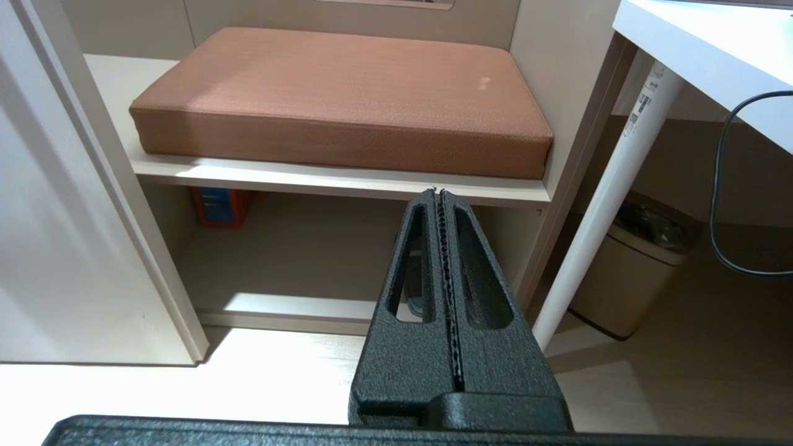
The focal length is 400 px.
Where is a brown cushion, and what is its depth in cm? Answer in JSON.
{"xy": [290, 96], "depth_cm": 66.6}
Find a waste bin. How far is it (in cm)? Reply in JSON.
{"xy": [648, 243], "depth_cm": 78.1}
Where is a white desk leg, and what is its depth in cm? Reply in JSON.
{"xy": [665, 82], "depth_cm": 43.9}
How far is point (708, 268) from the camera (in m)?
1.134
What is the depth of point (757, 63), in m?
0.297
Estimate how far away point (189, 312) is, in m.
0.766
